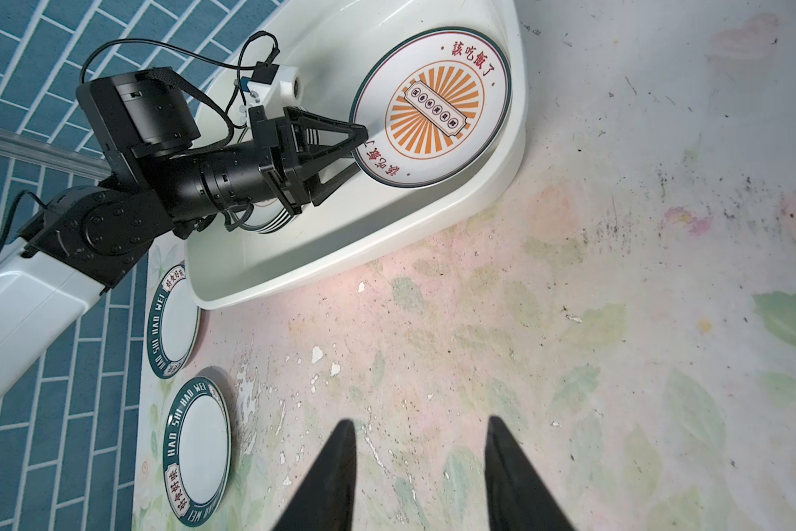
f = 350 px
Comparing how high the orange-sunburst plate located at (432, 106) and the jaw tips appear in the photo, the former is higher.
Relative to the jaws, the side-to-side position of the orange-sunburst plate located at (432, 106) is 25 mm right.
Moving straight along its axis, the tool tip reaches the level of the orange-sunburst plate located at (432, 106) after 333 mm.
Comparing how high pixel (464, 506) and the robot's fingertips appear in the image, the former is lower.
